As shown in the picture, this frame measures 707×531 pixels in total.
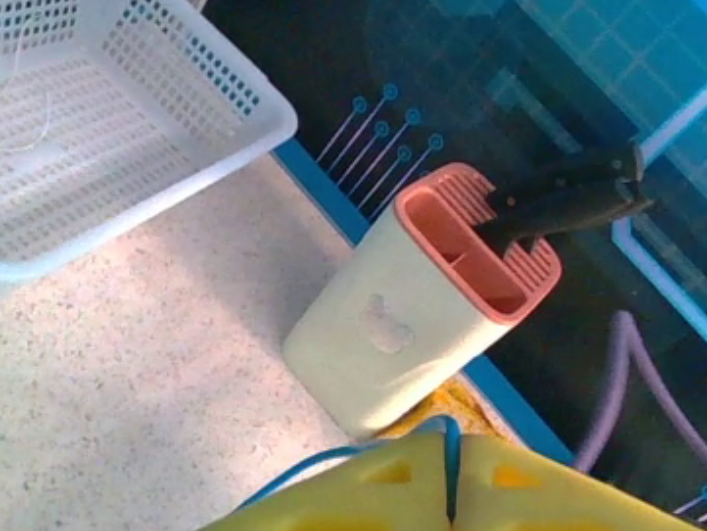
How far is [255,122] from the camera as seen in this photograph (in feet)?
2.40

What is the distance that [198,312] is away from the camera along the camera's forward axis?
0.67 meters

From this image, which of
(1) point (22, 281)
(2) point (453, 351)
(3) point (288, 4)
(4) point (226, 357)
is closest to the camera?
(1) point (22, 281)

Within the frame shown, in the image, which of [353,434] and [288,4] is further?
[288,4]

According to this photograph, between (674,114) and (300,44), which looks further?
(300,44)

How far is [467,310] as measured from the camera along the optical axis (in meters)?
0.55

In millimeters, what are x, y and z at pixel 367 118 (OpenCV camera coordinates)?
(16, -161, 829)

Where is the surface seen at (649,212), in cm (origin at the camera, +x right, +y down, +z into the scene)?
(27.3, -4.8, 67.8)

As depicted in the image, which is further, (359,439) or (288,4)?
(288,4)

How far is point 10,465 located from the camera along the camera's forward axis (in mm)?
528

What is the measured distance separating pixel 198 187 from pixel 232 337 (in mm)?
139

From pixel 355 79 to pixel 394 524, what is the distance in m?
0.78

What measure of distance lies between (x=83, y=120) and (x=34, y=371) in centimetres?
25.7

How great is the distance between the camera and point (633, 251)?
2.298ft

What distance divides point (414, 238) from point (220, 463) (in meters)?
0.23

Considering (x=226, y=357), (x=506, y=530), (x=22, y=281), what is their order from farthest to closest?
1. (x=226, y=357)
2. (x=22, y=281)
3. (x=506, y=530)

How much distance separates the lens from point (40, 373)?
0.57m

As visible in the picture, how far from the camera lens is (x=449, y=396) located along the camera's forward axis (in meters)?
0.71

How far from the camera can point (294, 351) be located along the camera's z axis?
0.68 metres

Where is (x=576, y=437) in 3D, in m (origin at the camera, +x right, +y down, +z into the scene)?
(0.239, 0.184, 0.811)

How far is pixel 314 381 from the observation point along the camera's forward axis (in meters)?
0.67

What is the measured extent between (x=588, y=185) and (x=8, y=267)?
0.39 meters

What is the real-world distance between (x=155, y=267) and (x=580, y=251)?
39.5 cm
